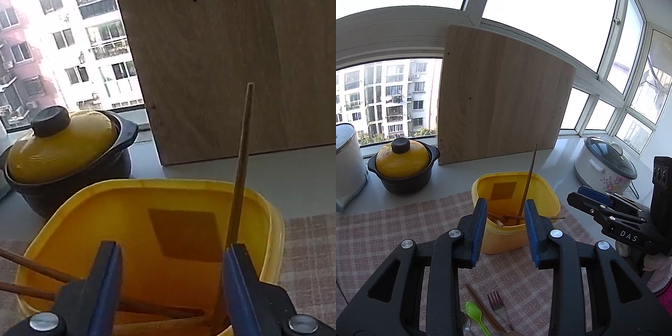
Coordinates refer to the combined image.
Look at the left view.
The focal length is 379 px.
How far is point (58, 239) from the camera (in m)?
0.239
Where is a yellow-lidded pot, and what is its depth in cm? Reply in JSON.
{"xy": [69, 150], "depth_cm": 43.0}
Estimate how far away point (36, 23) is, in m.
0.574
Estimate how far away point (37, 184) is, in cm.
41.1
